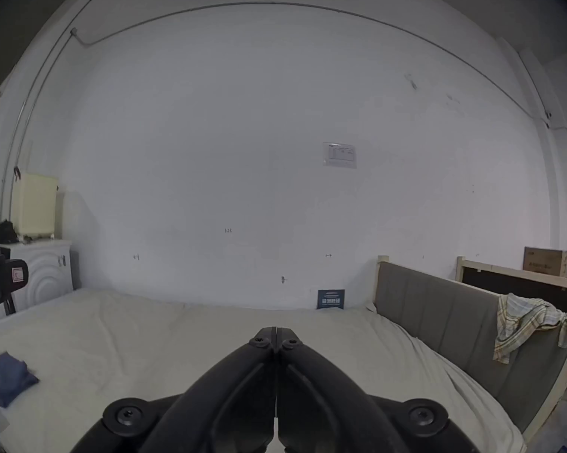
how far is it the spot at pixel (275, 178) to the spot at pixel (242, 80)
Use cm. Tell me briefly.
Somewhere around 77 centimetres.
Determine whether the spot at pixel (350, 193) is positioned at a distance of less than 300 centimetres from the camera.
yes
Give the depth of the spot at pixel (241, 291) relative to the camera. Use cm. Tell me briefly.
Maybe 122 centimetres.
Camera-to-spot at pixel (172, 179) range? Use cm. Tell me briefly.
Roughly 121 centimetres.
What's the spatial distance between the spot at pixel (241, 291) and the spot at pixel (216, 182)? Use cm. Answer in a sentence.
I get 68 centimetres.
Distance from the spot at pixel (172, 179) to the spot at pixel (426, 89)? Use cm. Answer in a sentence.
I get 219 centimetres.
